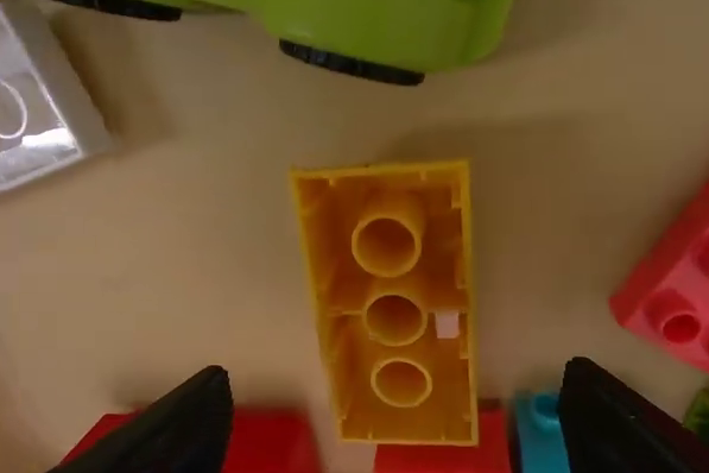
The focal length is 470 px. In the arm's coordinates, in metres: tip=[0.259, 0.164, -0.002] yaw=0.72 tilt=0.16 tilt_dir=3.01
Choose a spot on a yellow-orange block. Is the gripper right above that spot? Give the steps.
Yellow-orange block: pixel (394, 303)
Spot straight below the gripper: (395, 369)
Gap right in the picture ≈ -0.001 m
Gap up in the picture ≈ 0.014 m
Picture right, in the arm's axes = (cos(yaw), sin(yaw)) = (cos(0.72), sin(0.72)) = (0.752, 0.659)
Picture up, in the arm's axes = (-sin(yaw), cos(yaw)) = (-0.659, 0.752)
Move = gap right · picture right + gap up · picture up = -0.001 · (0.752, 0.659) + 0.014 · (-0.659, 0.752) = (-0.010, 0.010) m
Target = tip + move = (0.259, 0.164) + (-0.010, 0.010) = (0.249, 0.174) m
Distance to move = √((-0.010)² + 0.010²) = 0.014 m
Lined up (within 0.02 m)? 0.014 < 0.02, so yes
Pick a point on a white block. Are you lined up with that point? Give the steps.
White block: pixel (42, 109)
Spot straight below the gripper: (395, 369)
Gap right in the picture ≈ -0.081 m
Gap up in the picture ≈ 0.054 m
Picture right, in the arm's axes = (cos(yaw), sin(yaw)) = (cos(0.72), sin(0.72)) = (0.752, 0.659)
Picture up, in the arm's axes = (-sin(yaw), cos(yaw)) = (-0.659, 0.752)
Move = gap right · picture right + gap up · picture up = -0.081 · (0.752, 0.659) + 0.054 · (-0.659, 0.752) = (-0.096, -0.013) m
Target = tip + move = (0.259, 0.164) + (-0.096, -0.013) = (0.163, 0.151) m
Distance to move = √((-0.096)² + (-0.013)²) = 0.097 m
Lined up (within 0.02 m)? 0.097 ≥ 0.02, so no
